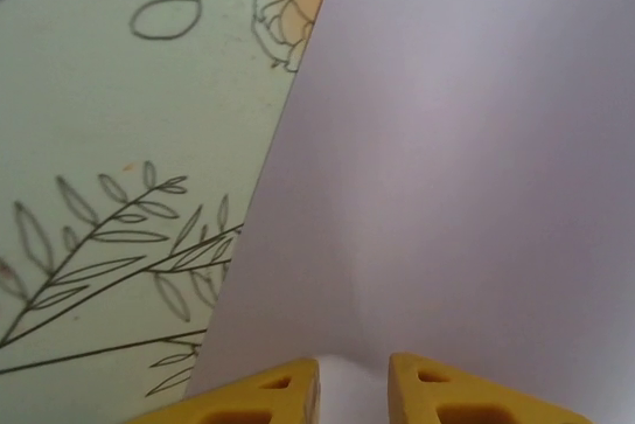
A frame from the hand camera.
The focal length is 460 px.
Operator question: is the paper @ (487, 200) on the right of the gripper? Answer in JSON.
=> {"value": true}
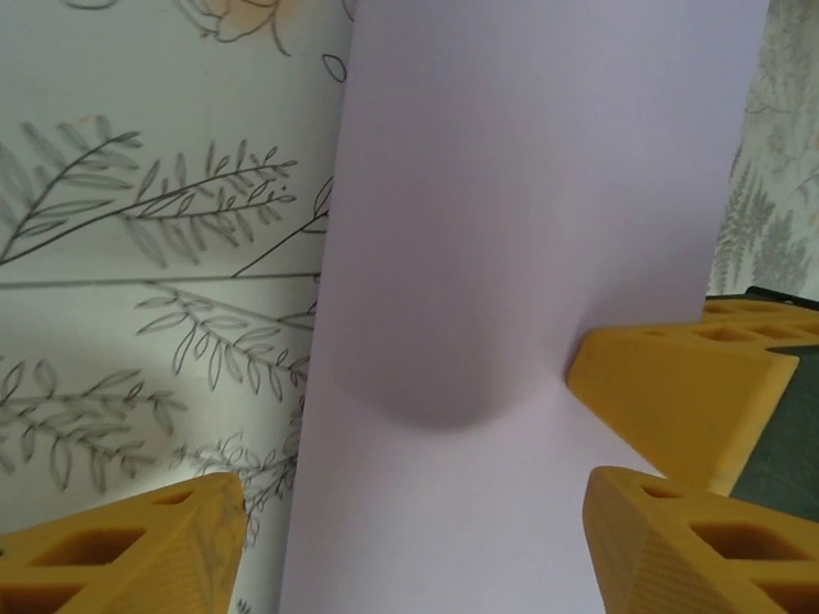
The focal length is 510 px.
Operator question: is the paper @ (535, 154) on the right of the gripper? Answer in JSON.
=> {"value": true}
